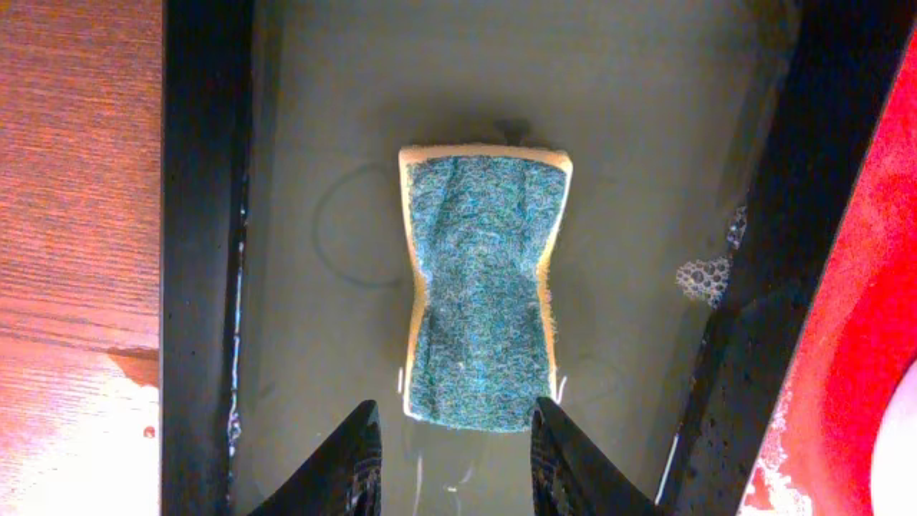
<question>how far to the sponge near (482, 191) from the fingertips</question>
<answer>Looks like 7.1 cm.</answer>
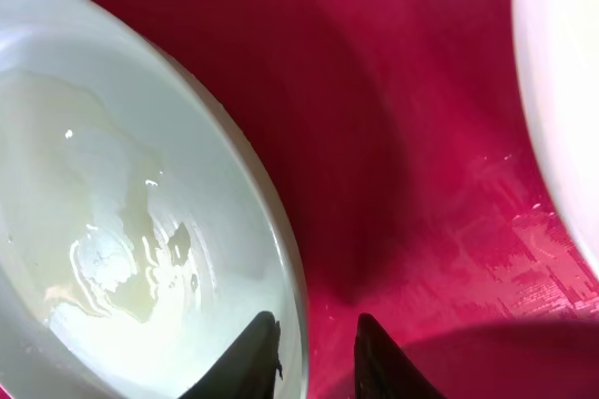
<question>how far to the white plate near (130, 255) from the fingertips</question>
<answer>Looks like 7.3 cm.</answer>
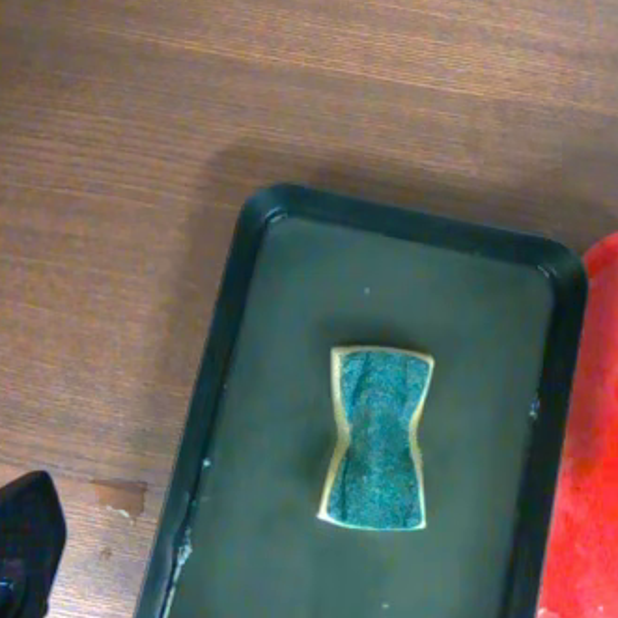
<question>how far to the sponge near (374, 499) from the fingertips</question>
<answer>Looks like 22.3 cm.</answer>
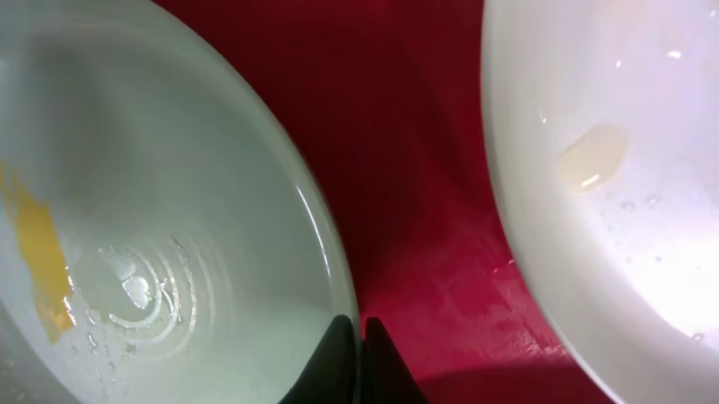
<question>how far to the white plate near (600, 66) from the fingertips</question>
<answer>Looks like 8.0 cm.</answer>
